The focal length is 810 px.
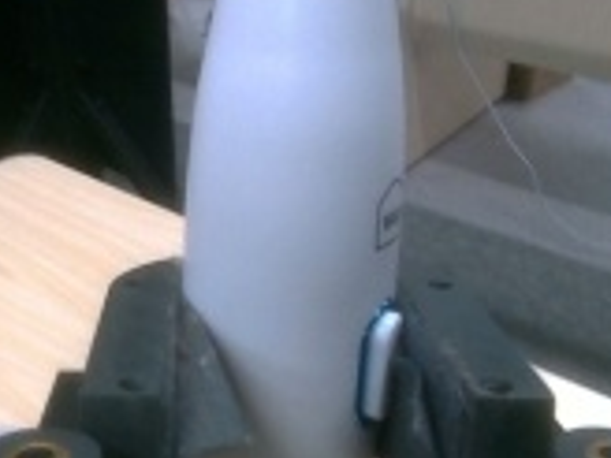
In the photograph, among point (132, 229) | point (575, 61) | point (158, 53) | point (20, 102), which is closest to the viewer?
point (132, 229)

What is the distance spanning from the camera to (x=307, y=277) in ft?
0.287

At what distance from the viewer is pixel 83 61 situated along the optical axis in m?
1.272

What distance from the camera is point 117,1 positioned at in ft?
4.086

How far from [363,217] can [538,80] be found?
2.110 meters

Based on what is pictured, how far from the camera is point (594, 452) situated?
7.3cm

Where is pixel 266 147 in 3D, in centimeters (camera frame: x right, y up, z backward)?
(-0.4, 0.8, -8.5)

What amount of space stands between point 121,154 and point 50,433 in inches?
51.17

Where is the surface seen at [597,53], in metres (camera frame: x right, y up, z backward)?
(0.484, 0.292, -1.448)

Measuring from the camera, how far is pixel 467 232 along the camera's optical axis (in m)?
1.649

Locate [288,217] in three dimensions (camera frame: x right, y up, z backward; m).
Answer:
(-0.002, 0.001, -0.086)

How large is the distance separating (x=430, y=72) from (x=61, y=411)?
167.8cm

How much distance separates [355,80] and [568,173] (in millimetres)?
1833

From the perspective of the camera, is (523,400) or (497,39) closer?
(523,400)

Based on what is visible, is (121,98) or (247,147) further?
(121,98)

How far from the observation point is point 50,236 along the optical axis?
497mm

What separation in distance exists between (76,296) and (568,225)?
1375 mm

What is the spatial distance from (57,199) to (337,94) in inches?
18.88

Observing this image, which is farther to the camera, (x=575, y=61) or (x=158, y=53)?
(x=575, y=61)

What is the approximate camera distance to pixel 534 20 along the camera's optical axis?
4.830 feet

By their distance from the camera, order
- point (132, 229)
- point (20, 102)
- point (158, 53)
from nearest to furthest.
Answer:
point (132, 229) → point (20, 102) → point (158, 53)

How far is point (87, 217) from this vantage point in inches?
20.24

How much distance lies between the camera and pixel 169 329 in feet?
0.276
